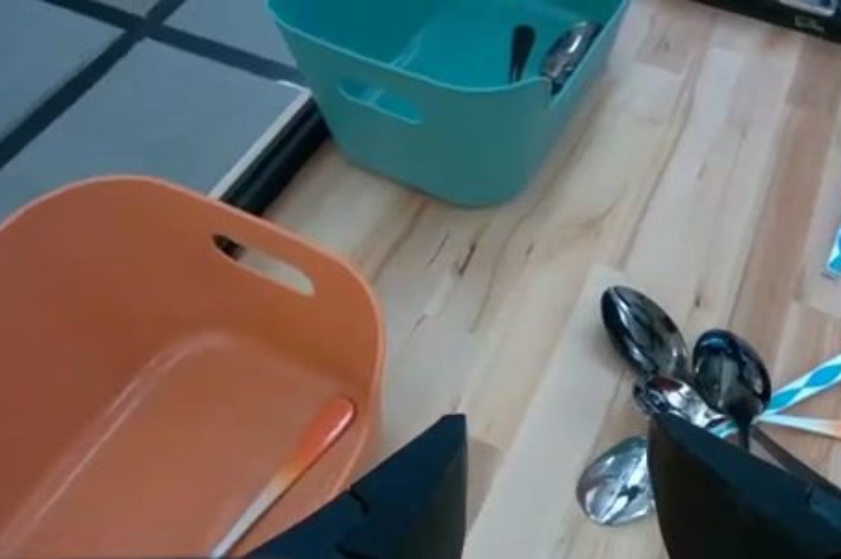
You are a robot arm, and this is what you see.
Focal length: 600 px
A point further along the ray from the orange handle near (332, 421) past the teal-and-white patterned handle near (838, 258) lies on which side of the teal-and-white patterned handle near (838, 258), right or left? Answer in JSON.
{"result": "right"}

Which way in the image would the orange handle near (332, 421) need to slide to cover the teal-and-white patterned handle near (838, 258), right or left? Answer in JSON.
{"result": "right"}

